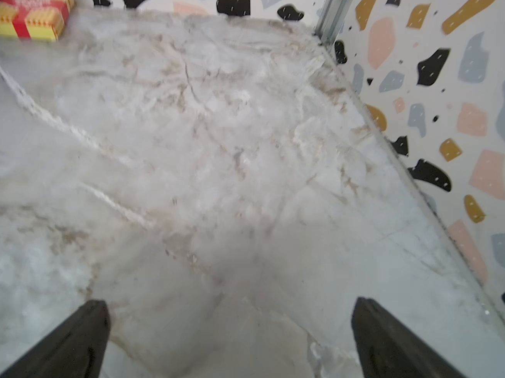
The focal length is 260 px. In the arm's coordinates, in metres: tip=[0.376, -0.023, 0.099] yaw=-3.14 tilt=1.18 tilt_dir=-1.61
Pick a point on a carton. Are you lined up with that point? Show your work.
Carton: pixel (29, 13)
Where the gripper would land if it went straight down: (217, 348)
Error right in the picture ≈ -0.232 m
Error up in the picture ≈ 0.285 m
Picture right, in the arm's axes = (cos(yaw), sin(yaw)) = (cos(-3.14), sin(-3.14)) = (-1.000, -0.002)
Picture up, in the arm's axes = (-sin(yaw), cos(yaw)) = (0.002, -1.000)
Move = error right · picture right + error up · picture up = -0.232 · (-1.000, -0.002) + 0.285 · (0.002, -1.000) = (0.233, -0.285) m
New position = tip + move = (0.376, -0.023) + (0.233, -0.285) = (0.609, -0.308) m
Distance to move = √(0.233² + (-0.285)²) = 0.368 m
Lined up (within 0.02 m)? 0.368 ≥ 0.02, so no
